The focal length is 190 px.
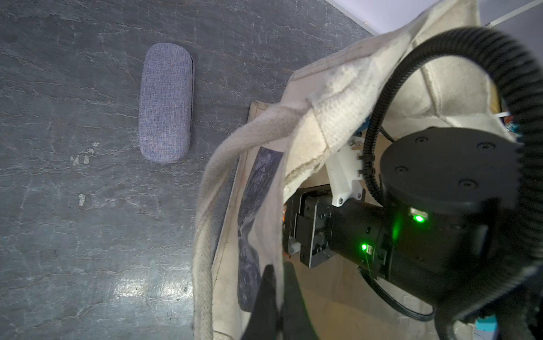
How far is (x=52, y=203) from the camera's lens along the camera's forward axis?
0.761 feet

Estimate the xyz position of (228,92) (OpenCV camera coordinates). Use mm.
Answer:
(-79, -120, 327)

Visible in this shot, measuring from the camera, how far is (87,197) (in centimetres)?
24.5

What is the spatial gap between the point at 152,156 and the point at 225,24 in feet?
0.809

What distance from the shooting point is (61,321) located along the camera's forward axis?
229 millimetres

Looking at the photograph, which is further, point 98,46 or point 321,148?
point 98,46

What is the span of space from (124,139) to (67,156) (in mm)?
63

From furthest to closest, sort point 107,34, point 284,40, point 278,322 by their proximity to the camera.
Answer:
point 284,40
point 107,34
point 278,322

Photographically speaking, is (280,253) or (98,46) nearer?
(280,253)

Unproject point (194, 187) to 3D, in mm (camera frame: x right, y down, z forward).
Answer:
(-125, 29, 296)

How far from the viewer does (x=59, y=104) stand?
240mm

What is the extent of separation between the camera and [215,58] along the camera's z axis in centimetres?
32.2

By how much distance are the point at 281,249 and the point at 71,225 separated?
1.002 feet

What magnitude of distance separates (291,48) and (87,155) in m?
0.373

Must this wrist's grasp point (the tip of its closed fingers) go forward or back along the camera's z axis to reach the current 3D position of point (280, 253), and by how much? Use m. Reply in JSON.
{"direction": "back", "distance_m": 0.017}

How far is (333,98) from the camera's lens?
0.266 ft

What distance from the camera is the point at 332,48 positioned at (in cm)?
42.9

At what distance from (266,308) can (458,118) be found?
6.77 inches

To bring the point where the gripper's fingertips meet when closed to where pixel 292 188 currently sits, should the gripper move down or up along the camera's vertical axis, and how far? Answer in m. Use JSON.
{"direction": "up", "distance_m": 0.041}

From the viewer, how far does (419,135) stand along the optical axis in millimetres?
114

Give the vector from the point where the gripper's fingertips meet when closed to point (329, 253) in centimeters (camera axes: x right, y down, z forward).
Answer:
(5.6, 3.0, 9.9)

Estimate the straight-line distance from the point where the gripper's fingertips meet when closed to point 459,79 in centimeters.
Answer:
15.9

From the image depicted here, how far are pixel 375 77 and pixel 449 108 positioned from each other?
0.098 meters

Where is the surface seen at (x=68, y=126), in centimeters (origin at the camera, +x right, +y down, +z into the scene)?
(-26.2, -4.9, 24.2)

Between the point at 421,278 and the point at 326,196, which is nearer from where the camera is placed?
the point at 421,278

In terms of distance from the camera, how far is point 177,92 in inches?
10.32

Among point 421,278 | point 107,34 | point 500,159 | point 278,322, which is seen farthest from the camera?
point 107,34
